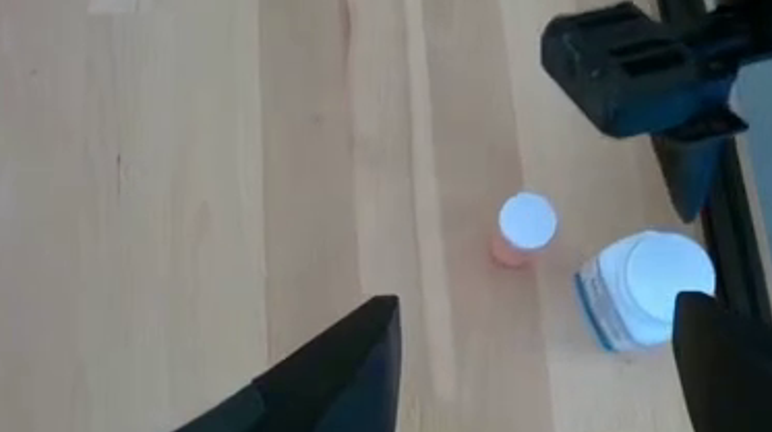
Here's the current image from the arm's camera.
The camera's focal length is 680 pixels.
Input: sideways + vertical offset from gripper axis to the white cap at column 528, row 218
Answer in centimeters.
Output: 0.9 centimeters to the right / 5.3 centimeters down
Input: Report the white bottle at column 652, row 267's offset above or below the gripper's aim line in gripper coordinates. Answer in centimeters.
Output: 6.5 centimeters down
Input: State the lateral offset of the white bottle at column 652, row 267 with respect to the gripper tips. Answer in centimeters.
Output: 6.0 centimeters to the right
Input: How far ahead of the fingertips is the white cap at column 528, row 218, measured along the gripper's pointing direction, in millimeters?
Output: 194 millimeters
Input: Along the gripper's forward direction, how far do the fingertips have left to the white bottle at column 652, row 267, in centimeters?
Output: 16.5 centimeters
